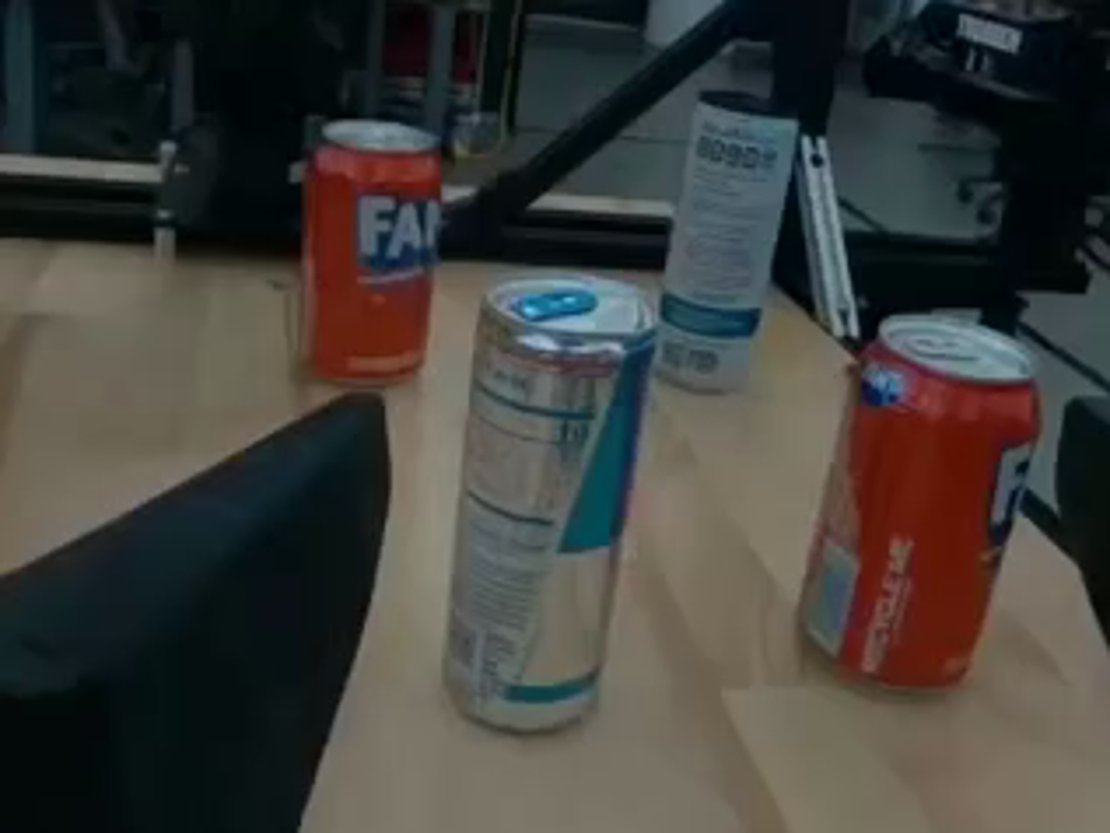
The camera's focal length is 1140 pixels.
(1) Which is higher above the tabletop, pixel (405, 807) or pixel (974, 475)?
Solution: pixel (974, 475)
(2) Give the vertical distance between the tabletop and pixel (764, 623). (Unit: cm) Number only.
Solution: 0.0
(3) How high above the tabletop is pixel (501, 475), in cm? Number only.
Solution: 8.8
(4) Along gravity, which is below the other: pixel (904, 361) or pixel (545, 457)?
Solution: pixel (545, 457)
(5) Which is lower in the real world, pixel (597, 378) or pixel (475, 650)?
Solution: pixel (475, 650)
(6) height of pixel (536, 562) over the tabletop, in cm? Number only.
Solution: 6.2
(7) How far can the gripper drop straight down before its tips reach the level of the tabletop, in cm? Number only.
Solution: 20.8
